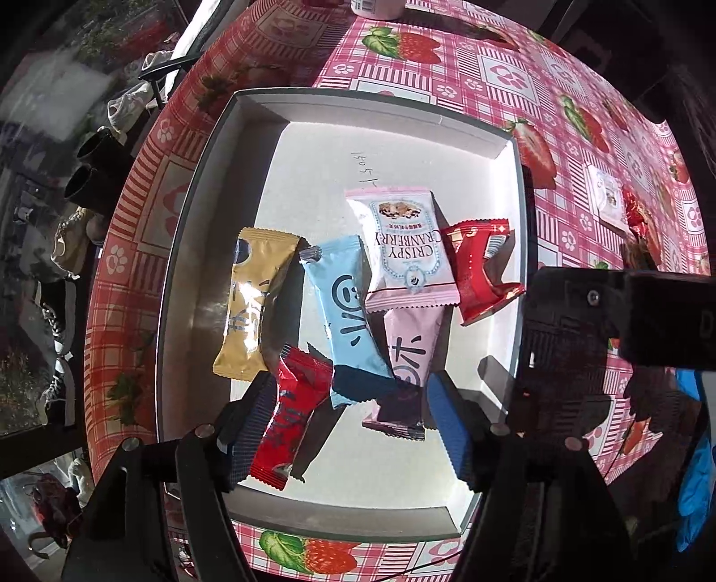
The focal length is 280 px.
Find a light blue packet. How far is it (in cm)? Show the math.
Position in the image: (334, 265)
Opposite edges: (325, 242), (366, 400)
Size in pixels = √((366 - 325)² + (400 - 242)²) = 163 px
True size ≈ 9.5 cm
Distance from the camera = focal length · true size / size in pixels = 280 · 9.5 / 163 = 16.3 cm
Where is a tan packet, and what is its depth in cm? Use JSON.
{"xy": [257, 277], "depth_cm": 15.3}
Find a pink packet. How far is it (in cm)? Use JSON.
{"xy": [401, 233], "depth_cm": 15.0}
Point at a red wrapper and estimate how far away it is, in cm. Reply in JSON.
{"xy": [304, 376], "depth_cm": 14.7}
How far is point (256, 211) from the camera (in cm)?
16.8
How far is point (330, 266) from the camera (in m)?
0.157
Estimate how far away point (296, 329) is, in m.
0.166
